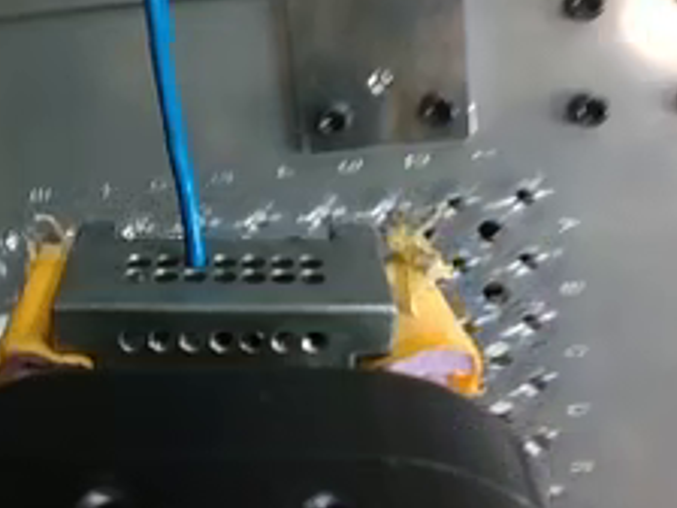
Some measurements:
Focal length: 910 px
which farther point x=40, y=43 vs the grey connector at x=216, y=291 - point x=40, y=43
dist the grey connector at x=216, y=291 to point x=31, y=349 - 23 mm
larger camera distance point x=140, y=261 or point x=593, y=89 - point x=593, y=89
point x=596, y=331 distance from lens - 313 mm
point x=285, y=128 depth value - 295 mm
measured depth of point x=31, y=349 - 107 mm
